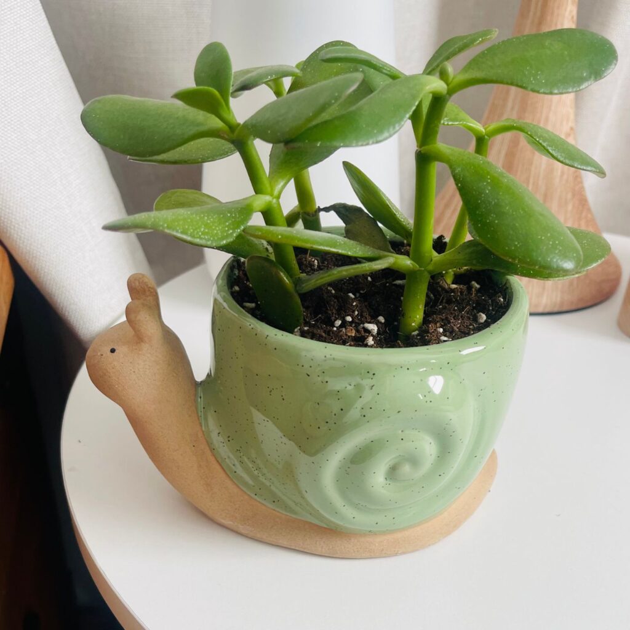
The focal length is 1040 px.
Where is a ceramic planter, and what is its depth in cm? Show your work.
Position in the image: (315, 423)
Endpoints: (92, 379), (492, 451)
Span in the image = √((492 - 92)² + (451 - 379)²) = 406 px
Physical span ≈ 14.9 cm
Depth = focal length × physical span / span in the image = 1040 × 14.9 / 406 = 38.2 cm
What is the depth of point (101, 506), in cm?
43.0
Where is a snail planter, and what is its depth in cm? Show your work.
Position in the image: (346, 305)
Endpoints: (252, 535), (448, 40)
Span in the image = √((448 - 252)² + (535 - 40)²) = 532 px
Physical span ≈ 19.0 cm
Depth = focal length × physical span / span in the image = 1040 × 19.0 / 532 = 37.1 cm
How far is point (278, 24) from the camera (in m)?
0.505
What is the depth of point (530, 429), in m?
0.488
